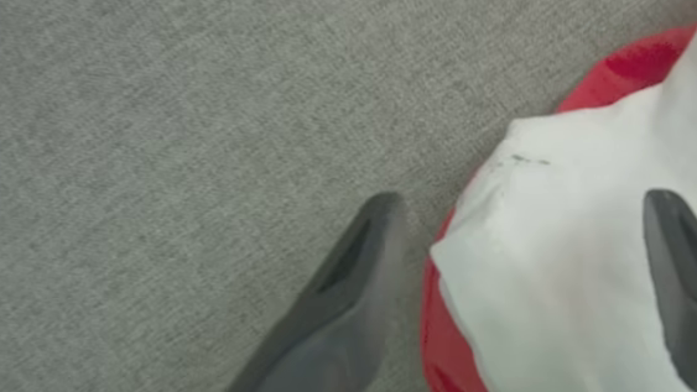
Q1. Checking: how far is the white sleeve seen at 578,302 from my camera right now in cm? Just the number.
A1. 10.8

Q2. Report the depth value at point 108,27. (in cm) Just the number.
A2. 16.2

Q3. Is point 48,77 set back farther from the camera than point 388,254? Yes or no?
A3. Yes.

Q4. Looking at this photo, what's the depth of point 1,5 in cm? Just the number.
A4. 16.8

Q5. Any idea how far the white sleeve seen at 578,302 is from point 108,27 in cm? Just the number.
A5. 12.9

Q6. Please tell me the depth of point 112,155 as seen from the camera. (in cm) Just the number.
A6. 16.2

